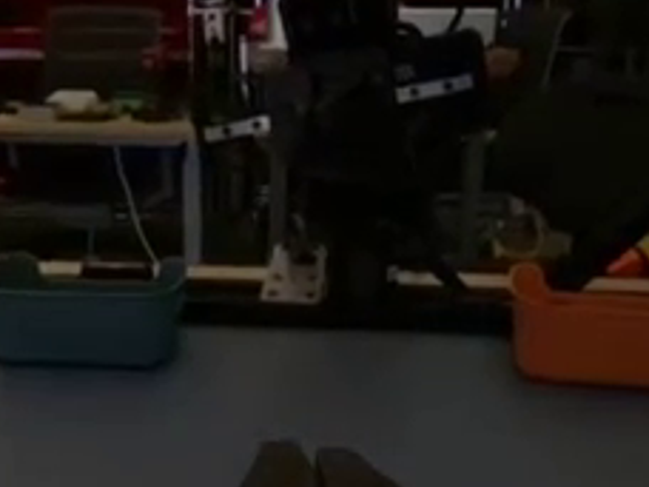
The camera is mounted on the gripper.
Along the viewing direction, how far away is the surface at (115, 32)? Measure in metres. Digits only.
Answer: 3.252
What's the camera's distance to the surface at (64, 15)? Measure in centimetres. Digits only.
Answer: 332.0
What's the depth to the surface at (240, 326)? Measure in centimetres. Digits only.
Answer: 75.7
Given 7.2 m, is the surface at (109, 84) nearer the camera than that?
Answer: yes
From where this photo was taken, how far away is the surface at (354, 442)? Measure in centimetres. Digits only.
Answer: 54.9
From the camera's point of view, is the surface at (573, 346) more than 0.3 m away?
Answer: yes
